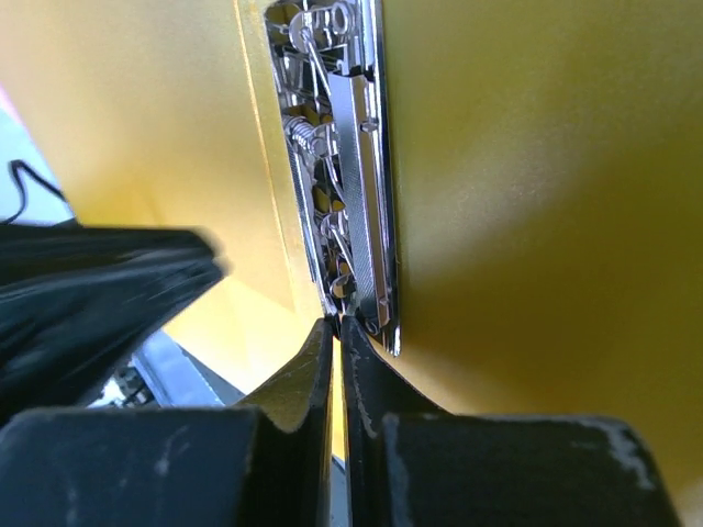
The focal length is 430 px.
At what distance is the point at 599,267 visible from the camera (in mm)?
73

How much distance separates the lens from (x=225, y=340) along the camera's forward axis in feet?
0.94

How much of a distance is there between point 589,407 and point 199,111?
6.01 inches

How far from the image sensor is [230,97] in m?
0.14

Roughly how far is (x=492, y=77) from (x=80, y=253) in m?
0.10

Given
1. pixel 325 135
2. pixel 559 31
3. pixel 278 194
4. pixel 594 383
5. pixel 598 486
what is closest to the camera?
pixel 598 486

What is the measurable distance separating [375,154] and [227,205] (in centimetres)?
9.9

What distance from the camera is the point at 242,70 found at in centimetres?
12.4

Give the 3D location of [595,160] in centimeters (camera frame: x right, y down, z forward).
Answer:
(3.8, -1.6, 6.5)

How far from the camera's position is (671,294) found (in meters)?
0.07

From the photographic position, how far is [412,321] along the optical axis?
0.392ft

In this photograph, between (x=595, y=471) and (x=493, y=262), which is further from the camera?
(x=493, y=262)

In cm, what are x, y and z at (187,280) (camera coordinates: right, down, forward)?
(-4.6, 0.4, 12.0)

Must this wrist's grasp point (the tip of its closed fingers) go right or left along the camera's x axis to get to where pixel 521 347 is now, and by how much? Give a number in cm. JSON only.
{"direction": "right", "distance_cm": 4.1}

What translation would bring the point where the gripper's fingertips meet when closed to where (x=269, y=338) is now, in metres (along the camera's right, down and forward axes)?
(-0.038, 0.016, 0.069)

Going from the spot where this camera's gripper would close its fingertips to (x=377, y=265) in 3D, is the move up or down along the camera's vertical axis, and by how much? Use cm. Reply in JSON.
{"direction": "up", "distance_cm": 2.1}

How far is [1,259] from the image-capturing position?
9.5 centimetres

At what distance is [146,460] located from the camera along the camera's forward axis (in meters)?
0.03

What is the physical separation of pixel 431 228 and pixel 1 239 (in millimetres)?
99

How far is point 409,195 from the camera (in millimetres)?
98

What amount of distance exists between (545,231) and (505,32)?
0.03 metres

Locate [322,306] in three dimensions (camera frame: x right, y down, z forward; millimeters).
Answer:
(-10, 13, 146)

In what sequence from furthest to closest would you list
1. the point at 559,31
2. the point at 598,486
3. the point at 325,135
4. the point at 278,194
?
1. the point at 278,194
2. the point at 325,135
3. the point at 559,31
4. the point at 598,486

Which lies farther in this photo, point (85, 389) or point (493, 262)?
point (85, 389)

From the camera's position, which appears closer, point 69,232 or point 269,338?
point 69,232

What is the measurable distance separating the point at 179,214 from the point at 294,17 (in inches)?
6.25

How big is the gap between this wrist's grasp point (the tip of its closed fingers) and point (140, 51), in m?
0.14
